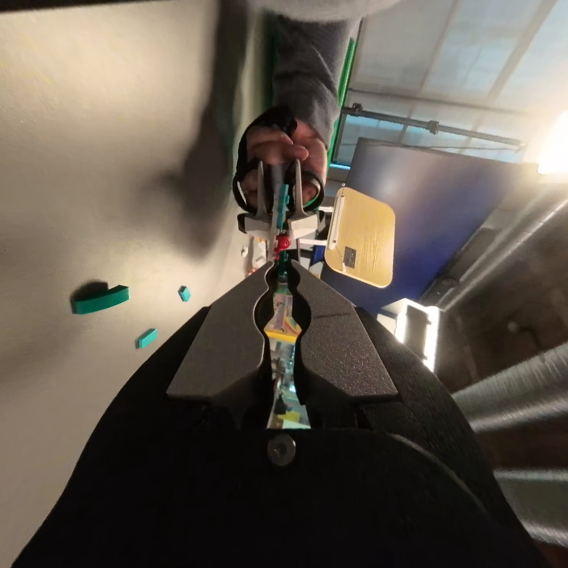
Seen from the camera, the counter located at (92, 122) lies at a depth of 108 millimetres.
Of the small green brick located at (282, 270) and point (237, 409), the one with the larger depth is the small green brick located at (282, 270).
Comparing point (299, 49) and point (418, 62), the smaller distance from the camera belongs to point (299, 49).
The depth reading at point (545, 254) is 2595 millimetres.
